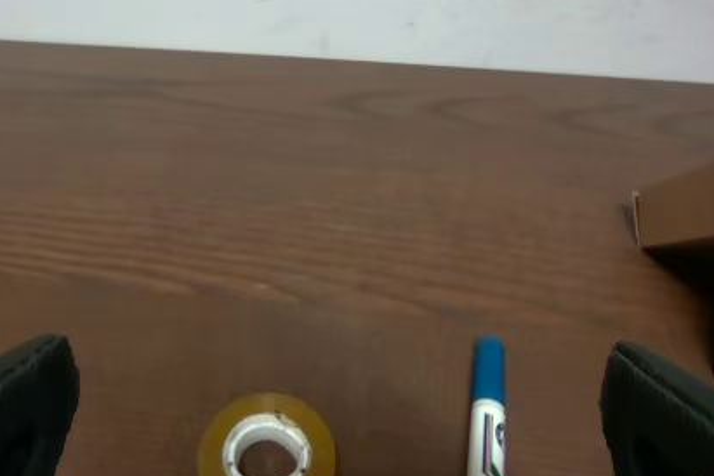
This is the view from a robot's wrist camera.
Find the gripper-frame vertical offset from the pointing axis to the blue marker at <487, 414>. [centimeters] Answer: down: 13.3
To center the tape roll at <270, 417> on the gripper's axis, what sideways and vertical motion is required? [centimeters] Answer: left: 2.7, down: 12.8
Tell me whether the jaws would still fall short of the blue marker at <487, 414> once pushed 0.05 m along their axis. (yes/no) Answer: yes
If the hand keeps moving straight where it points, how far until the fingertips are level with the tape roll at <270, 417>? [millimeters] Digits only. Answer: 98
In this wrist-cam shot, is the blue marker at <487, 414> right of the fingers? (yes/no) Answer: yes
